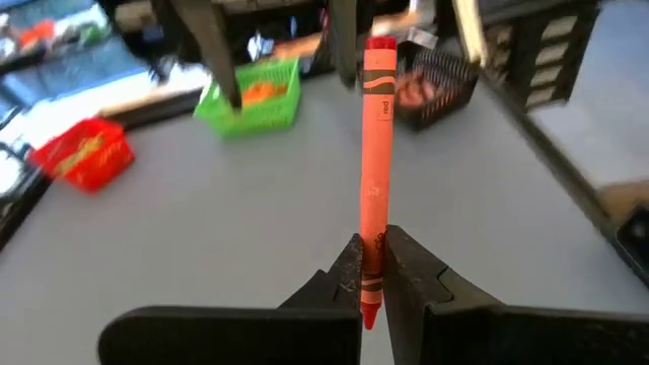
(1) depth of the red-orange crayon at (x=375, y=152)
Answer in centimeters.
Solution: 9.3
(2) i need the depth for the surface at (x=179, y=209)
Answer in centimeters.
Solution: 43.4
(3) Depth of the surface at (x=481, y=97) from the viewer? Answer in centimeters.
Solution: 43.3
(4) Looking at this photo, what's the depth of the surface at (x=211, y=202)? Answer in centimeters.
Solution: 42.8
